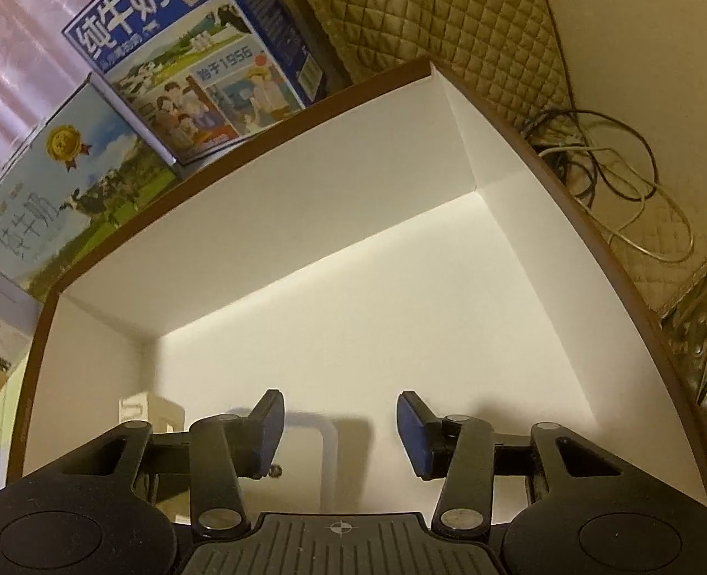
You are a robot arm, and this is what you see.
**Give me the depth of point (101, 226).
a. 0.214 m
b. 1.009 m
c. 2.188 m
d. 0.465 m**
d

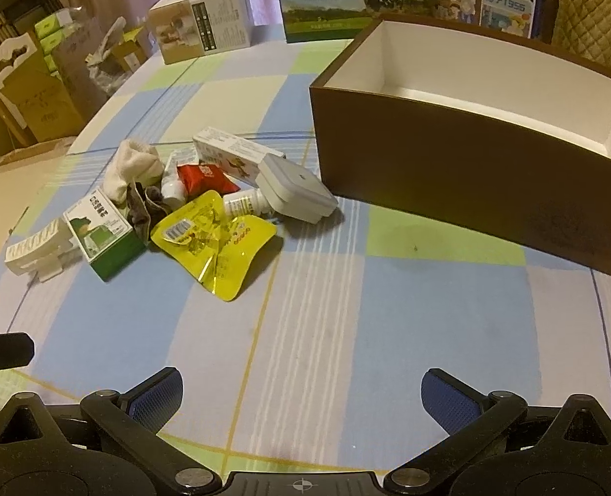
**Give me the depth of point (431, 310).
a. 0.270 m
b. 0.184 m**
a

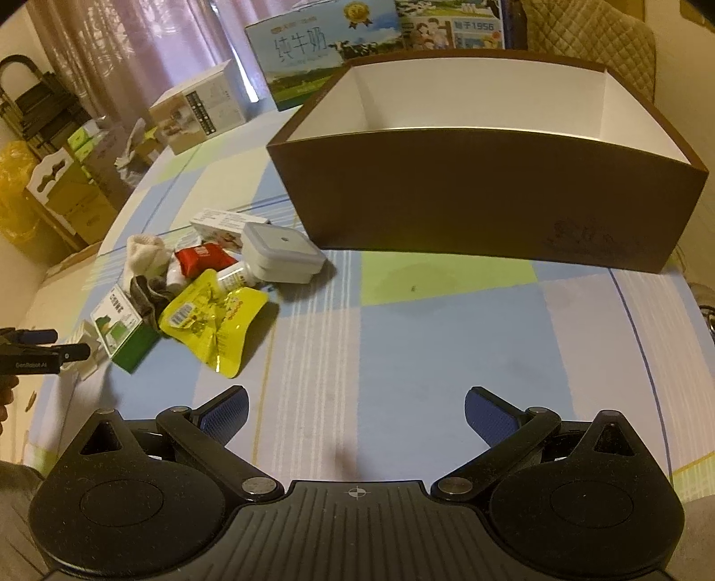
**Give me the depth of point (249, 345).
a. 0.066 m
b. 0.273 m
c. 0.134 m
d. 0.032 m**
b

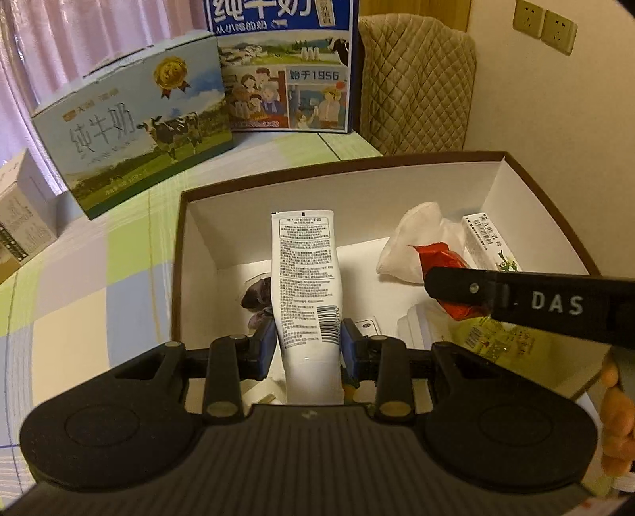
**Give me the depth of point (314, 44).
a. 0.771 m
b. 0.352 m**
b

